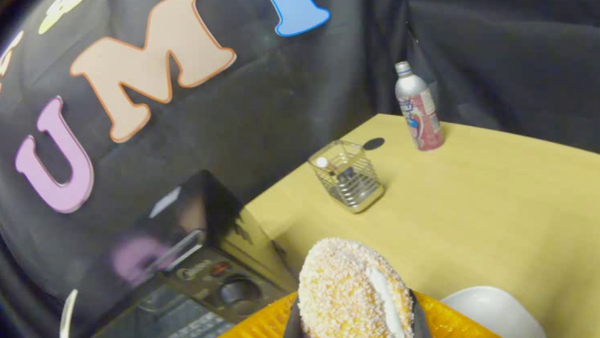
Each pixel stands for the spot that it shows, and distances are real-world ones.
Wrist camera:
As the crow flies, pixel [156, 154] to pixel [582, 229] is 80.6cm.
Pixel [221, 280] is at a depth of 17.7cm.
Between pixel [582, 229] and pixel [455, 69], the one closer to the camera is pixel [582, 229].
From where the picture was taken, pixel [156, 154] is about 58.3cm away.
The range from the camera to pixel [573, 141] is 45.3cm.
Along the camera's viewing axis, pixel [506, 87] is 57.0cm out.
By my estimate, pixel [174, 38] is 50.7cm from the camera.
